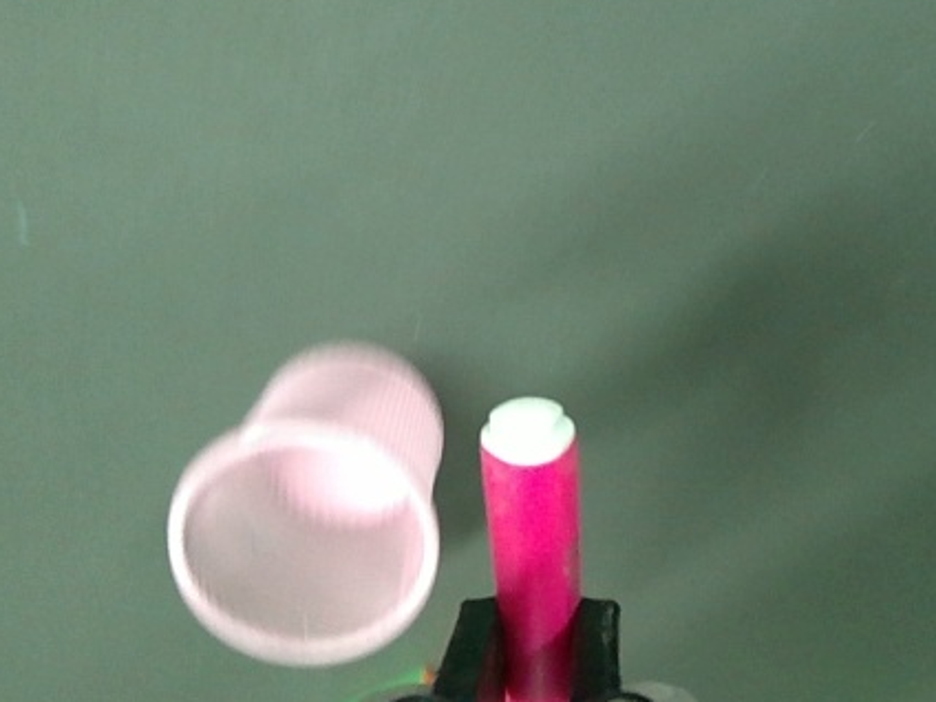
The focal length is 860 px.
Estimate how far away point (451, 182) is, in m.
0.35
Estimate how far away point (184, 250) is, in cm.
34.5
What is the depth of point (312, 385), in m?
0.33
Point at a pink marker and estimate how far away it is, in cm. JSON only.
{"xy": [530, 438], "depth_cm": 13.5}
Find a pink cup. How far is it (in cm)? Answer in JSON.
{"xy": [305, 533], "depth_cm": 37.1}
